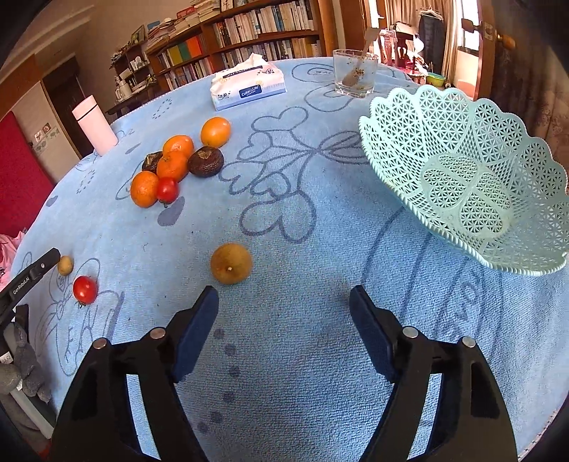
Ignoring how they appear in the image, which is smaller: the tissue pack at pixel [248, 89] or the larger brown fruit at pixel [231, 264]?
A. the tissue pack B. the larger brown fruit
B. the larger brown fruit
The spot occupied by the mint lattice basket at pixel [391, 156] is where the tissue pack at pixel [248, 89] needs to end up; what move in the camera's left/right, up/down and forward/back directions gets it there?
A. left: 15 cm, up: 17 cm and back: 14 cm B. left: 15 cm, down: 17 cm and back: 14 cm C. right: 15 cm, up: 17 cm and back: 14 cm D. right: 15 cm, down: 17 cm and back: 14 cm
D. right: 15 cm, down: 17 cm and back: 14 cm
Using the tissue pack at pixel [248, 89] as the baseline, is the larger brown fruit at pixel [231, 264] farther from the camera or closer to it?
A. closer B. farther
A. closer
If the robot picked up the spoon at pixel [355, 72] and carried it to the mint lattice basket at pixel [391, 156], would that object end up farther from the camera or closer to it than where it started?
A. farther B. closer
B. closer
